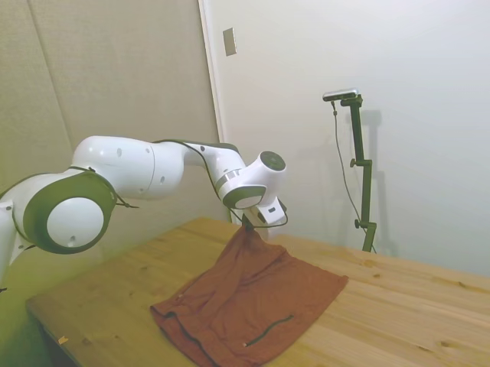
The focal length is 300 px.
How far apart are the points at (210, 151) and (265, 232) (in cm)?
28.9
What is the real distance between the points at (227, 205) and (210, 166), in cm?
11.0
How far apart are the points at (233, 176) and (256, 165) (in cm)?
6.1
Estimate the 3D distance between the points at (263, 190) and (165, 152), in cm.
27.6
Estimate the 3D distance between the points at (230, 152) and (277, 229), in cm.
26.1
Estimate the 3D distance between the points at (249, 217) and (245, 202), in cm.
18.8
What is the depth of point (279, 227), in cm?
84.9
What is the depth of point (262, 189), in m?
0.73
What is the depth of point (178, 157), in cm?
57.2
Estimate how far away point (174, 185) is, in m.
0.55
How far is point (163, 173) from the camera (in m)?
0.53
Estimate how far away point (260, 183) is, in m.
0.73
